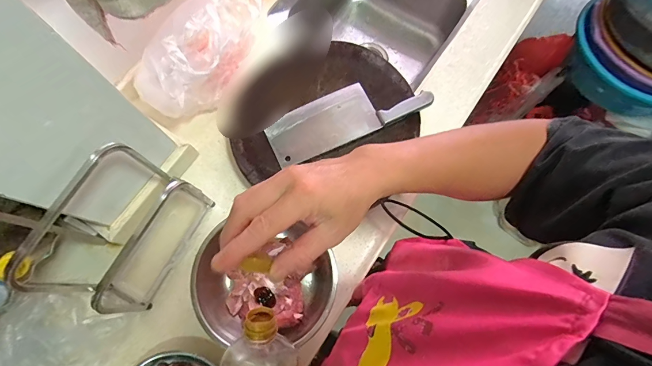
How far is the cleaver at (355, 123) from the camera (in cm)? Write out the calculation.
Edges: (276, 158), (431, 91)
Physical size: about 32.1 cm
Apparent size = sqrt((431 - 276)^2 + (158 - 91)^2) = 169 px
Focal length: about 350 px
Depth = focal length * physical size / apparent size = 350 * 32.1 / 169 = 66.5 cm
